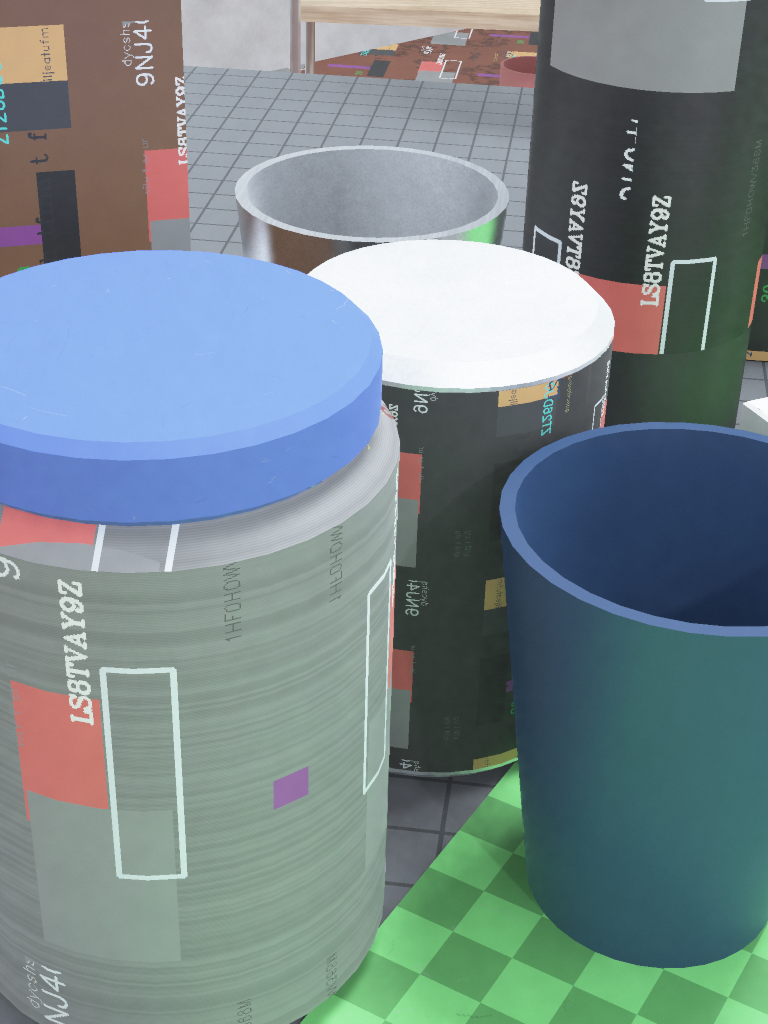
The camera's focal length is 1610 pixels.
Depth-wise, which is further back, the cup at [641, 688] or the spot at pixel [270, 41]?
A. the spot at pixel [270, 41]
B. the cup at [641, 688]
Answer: A
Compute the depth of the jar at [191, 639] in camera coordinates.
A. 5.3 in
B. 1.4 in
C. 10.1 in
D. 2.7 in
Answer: C
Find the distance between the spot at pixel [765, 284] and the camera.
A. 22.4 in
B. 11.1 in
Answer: A
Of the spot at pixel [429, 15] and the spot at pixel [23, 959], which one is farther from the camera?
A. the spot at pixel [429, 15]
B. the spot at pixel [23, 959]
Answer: A
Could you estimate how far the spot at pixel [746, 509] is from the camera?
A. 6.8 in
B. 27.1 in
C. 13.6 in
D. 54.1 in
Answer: C
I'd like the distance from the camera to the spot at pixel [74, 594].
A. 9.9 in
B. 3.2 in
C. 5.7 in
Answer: A
